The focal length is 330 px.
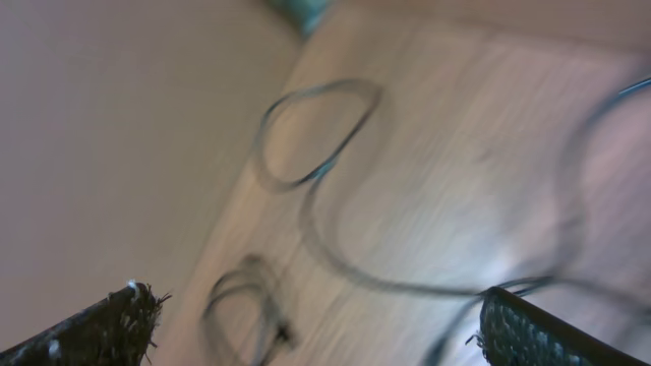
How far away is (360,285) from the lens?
36.7 cm

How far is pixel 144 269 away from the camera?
501mm

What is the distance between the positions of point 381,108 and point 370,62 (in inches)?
2.72

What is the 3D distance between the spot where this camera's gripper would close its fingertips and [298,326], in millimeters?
346

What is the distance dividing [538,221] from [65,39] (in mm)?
467

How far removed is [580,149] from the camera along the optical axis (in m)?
0.27

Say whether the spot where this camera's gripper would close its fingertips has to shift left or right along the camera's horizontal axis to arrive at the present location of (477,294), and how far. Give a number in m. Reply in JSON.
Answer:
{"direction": "right", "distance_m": 0.140}

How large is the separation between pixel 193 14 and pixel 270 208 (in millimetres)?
264

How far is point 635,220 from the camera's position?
24.2cm

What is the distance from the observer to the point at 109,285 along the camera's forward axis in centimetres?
47.3

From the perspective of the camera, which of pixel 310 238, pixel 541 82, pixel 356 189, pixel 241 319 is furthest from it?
pixel 241 319

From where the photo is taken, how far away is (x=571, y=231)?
26.4cm

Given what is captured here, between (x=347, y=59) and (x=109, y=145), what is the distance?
31.7 cm

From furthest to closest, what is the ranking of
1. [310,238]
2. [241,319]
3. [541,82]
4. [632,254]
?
[241,319]
[310,238]
[541,82]
[632,254]

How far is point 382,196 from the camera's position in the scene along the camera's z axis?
37.2 cm

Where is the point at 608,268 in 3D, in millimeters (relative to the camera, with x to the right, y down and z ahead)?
(216, 66, 246)

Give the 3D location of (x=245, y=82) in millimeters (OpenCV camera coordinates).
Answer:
(-108, -139, 466)

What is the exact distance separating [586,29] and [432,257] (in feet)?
0.80

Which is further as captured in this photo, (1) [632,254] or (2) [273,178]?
(2) [273,178]

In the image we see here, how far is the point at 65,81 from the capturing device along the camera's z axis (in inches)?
13.08

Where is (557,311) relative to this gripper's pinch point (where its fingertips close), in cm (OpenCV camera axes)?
(18.6, 6.8, 16.4)

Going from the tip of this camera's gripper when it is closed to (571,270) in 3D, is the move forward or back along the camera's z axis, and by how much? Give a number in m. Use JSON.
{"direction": "forward", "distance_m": 0.164}

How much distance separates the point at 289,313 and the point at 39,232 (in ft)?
1.02

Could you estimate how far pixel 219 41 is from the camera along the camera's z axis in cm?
41.4

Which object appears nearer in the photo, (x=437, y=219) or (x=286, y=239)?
(x=437, y=219)

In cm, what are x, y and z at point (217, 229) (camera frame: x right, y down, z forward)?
(-17.4, 7.9, 54.5)

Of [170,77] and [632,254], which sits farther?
[170,77]
